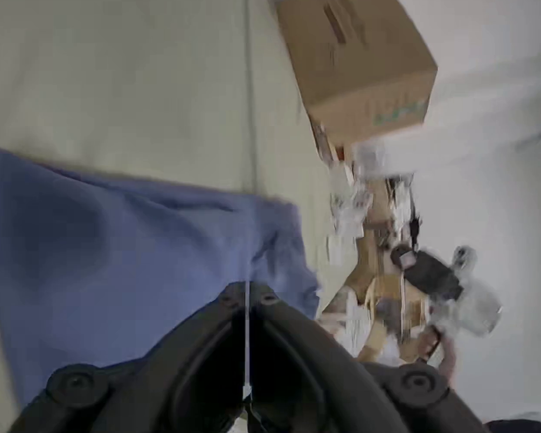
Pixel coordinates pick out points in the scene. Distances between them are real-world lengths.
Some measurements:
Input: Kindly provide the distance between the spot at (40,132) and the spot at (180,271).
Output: 15.7 cm
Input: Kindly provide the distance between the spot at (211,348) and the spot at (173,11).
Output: 37.3 cm
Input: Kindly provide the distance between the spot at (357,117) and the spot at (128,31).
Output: 90.5 cm
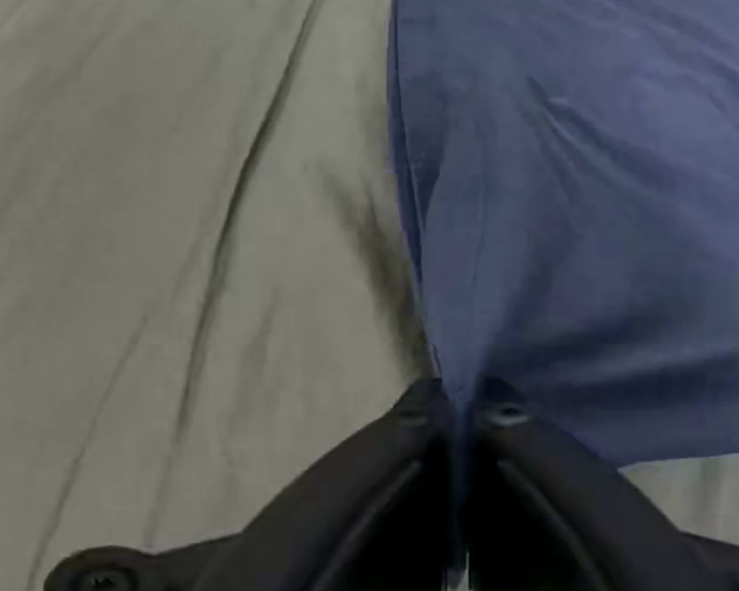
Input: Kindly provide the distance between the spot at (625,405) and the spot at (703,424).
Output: 3.9 cm
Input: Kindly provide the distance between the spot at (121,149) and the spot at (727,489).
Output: 29.9 cm
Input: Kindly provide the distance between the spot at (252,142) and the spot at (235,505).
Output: 14.5 cm
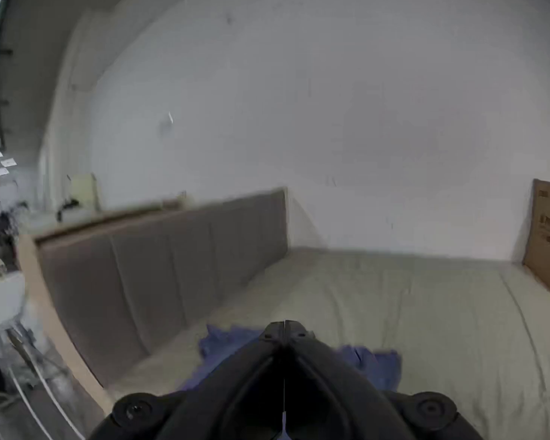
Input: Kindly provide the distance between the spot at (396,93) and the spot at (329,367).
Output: 122.3 cm
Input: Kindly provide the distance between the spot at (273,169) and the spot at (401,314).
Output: 101.9 cm
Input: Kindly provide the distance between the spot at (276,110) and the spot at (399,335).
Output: 124.4 cm
